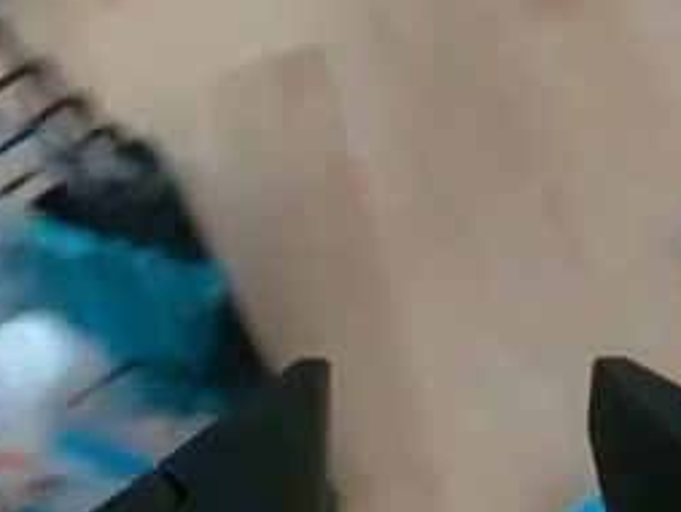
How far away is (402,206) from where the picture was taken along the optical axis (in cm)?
30.0

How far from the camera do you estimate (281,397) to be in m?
0.09

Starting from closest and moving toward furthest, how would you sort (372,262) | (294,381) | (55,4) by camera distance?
(294,381) → (372,262) → (55,4)

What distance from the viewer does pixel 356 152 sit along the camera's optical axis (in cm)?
31.0

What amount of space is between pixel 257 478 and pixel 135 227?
0.759ft

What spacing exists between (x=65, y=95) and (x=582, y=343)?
216mm

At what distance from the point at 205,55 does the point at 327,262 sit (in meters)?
0.10

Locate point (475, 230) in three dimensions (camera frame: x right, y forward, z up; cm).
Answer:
(4.5, 29.0, 0.9)

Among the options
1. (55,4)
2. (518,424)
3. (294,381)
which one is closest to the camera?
(294,381)

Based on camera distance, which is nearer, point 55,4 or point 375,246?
point 375,246

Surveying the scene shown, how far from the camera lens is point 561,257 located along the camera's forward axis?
0.28 meters

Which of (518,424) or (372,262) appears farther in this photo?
(372,262)

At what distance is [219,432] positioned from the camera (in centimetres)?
8.4

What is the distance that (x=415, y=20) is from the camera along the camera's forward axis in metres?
0.32

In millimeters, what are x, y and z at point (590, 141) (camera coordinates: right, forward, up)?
(84, 288, 38)

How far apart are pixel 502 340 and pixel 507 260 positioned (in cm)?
2.7

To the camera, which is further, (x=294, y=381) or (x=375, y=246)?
(x=375, y=246)

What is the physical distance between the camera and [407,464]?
27.4 cm

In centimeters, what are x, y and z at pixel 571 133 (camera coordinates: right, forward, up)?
(7.8, 29.1, 4.1)

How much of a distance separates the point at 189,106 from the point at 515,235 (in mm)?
135

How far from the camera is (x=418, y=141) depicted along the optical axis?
30.5 cm

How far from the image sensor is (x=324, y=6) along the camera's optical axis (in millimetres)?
331

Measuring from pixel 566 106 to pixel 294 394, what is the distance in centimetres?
22.6
